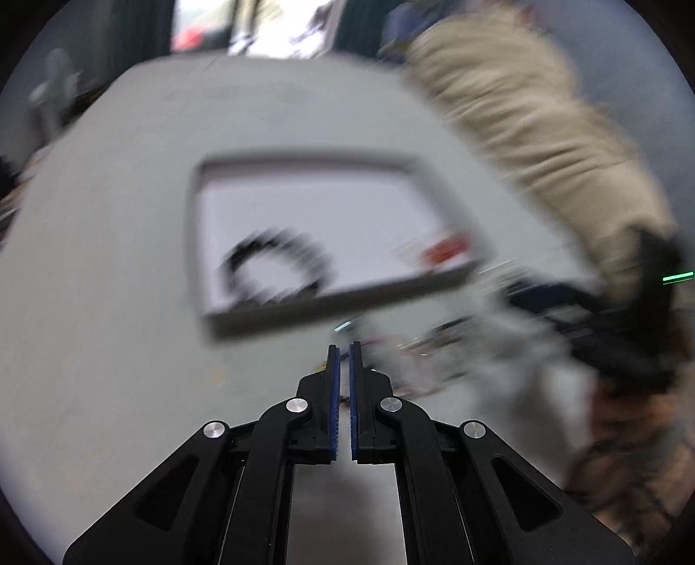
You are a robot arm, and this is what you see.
### How far is pixel (202, 234) from where the picture was taken in inches? Answer in a sentence.
The camera sees pixel (202, 234) at a depth of 9 inches.

### Give me the depth of pixel (537, 122). [inches] Answer in a sentence.
The distance from the camera to pixel (537, 122) is 18 inches.

### Please compare pixel (342, 501) and pixel (316, 195) and say which is nearer to the camera. Answer in a sentence.
Comparing how far pixel (342, 501) and pixel (316, 195) are from the camera, the nearer is pixel (342, 501).

### Tell me how far it is between pixel (316, 195) and pixel (319, 273). [inches] Answer in a sentence.
A string stretched from pixel (316, 195) to pixel (319, 273) would measure 4 inches.

### For the log: distance between pixel (202, 234) and pixel (342, 501) in inches? Answer in a sentence.
distance from pixel (202, 234) to pixel (342, 501) is roughly 10 inches

